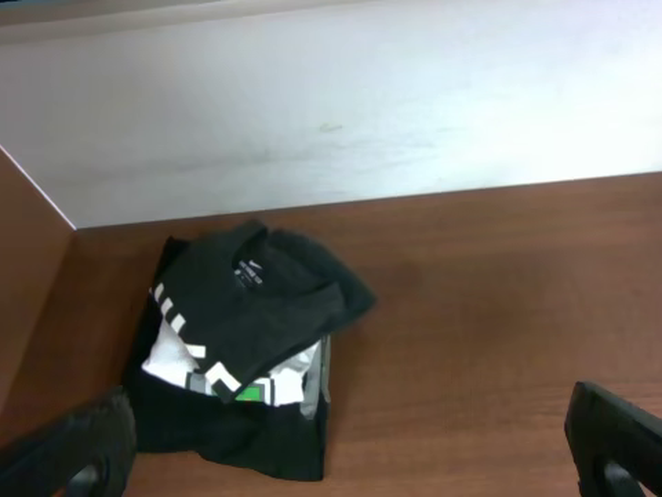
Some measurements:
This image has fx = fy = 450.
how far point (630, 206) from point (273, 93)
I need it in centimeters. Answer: ~63.7 centimeters
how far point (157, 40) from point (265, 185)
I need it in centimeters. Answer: ~28.8 centimeters
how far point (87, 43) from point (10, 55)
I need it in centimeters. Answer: ~10.5 centimeters
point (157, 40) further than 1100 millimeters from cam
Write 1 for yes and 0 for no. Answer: 0
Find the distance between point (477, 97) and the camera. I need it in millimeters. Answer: ~666 millimeters
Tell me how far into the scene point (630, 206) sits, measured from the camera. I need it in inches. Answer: ~29.7 inches
